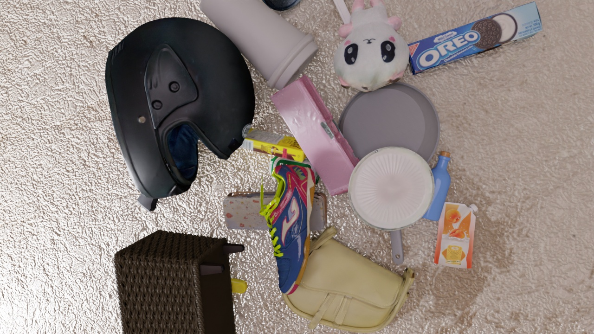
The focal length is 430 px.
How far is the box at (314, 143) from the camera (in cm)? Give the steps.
Edge pixels: (285, 86), (347, 190)
Physical size ≈ 22.9 cm
Size in pixels = √((347 - 285)² + (190 - 86)²) = 121 px
Distance = focal length × physical size / size in pixels = 430 × 22.9 / 121 = 81.4 cm
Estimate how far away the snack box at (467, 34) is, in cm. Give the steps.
Edge pixels: (409, 59), (539, 16)
Physical size ≈ 25.3 cm
Size in pixels = √((539 - 409)² + (59 - 16)²) = 137 px
Distance = focal length × physical size / size in pixels = 430 × 25.3 / 137 = 79.4 cm
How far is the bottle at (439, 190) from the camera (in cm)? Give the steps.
Edge pixels: (445, 151), (432, 220)
Physical size ≈ 13.4 cm
Size in pixels = √((445 - 432)² + (220 - 151)²) = 70 px
Distance = focal length × physical size / size in pixels = 430 × 13.4 / 70 = 82.3 cm
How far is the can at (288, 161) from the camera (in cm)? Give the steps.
Edge pixels: (270, 164), (319, 176)
Physical size ≈ 10.3 cm
Size in pixels = √((319 - 270)² + (176 - 164)²) = 50 px
Distance = focal length × physical size / size in pixels = 430 × 10.3 / 50 = 88.6 cm
